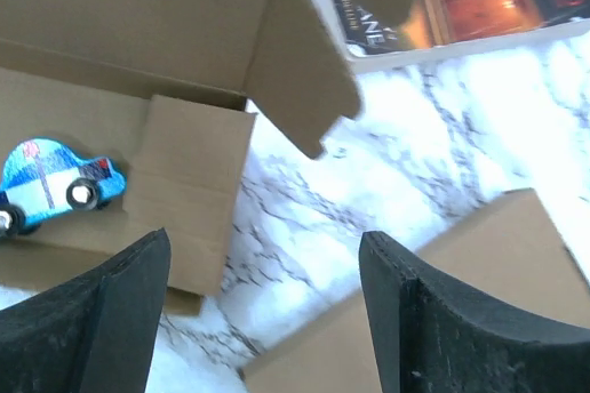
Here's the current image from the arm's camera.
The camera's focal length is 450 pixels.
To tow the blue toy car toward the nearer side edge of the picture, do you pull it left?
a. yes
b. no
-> a
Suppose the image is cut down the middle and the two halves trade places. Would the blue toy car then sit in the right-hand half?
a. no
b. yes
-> b
